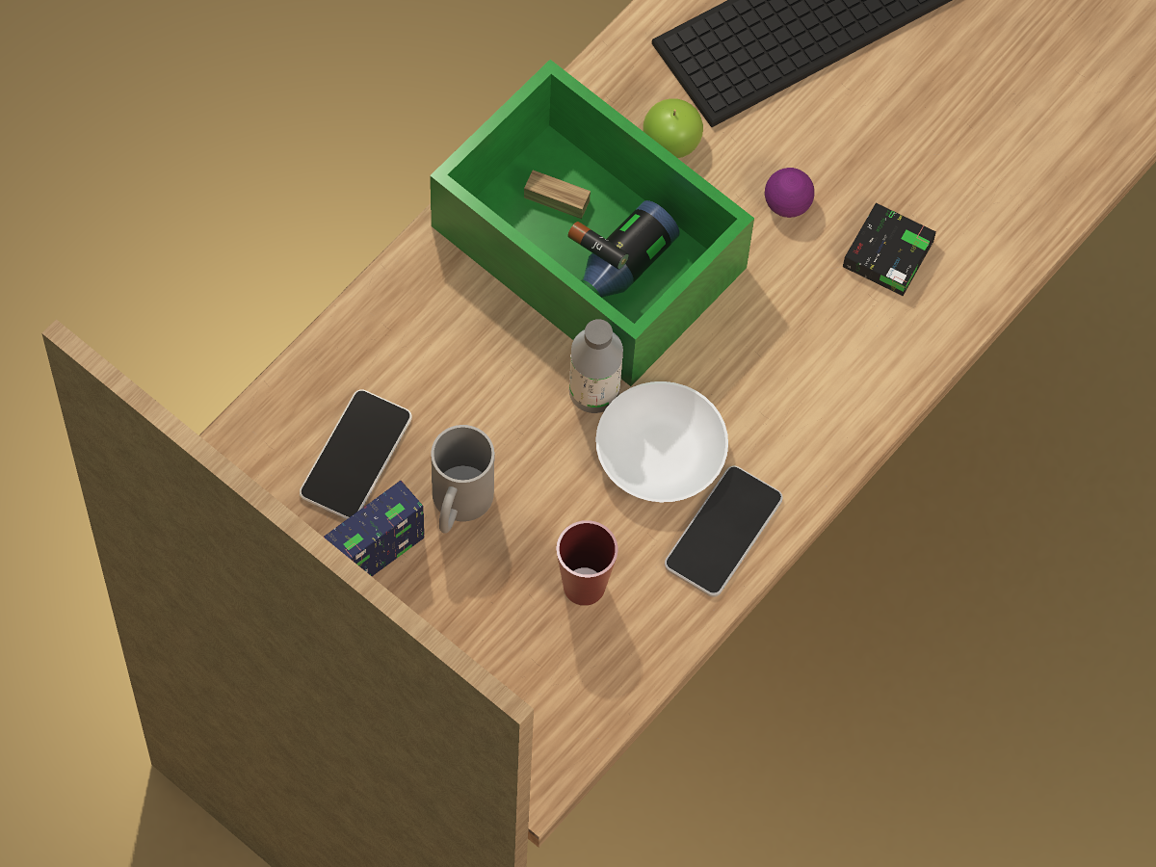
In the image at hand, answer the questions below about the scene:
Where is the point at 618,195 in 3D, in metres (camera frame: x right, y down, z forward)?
(0.047, -0.272, 3.998)

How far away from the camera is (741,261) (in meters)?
3.931

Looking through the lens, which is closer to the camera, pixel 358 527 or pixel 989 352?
pixel 358 527

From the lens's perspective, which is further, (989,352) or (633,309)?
(989,352)

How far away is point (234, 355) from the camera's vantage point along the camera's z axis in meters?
4.768

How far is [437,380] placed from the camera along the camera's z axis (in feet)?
12.791

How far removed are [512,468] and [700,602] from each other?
0.847ft

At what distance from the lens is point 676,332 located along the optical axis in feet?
12.824

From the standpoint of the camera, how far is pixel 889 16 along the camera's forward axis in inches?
160.98

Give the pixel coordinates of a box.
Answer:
(889, 249)

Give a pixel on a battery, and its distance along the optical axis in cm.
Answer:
(598, 245), 388.8 cm

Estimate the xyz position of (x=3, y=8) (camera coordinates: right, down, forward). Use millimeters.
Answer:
(-816, -604, 4984)

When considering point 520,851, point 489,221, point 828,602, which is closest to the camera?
point 520,851

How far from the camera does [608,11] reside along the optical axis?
16.436 ft

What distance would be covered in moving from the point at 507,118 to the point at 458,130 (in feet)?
3.353

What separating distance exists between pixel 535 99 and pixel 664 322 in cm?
30.7

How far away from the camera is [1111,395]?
4780 mm

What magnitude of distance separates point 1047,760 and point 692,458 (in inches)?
36.90

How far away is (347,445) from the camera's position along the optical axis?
3854mm
